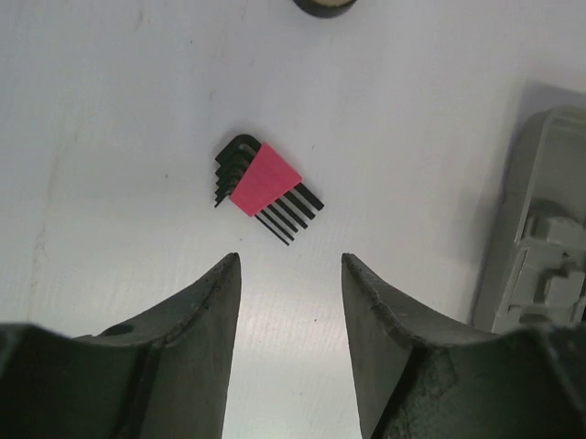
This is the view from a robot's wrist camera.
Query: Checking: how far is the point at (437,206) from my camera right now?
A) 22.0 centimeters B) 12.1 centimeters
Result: A
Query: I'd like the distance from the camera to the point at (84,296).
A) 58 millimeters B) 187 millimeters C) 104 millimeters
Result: B
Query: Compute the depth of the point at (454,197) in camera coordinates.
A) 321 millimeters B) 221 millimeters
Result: B
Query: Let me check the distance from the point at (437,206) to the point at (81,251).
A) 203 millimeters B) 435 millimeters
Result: A
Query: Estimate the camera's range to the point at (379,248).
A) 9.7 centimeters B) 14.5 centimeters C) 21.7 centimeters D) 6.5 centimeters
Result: C
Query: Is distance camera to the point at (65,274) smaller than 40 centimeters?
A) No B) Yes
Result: B
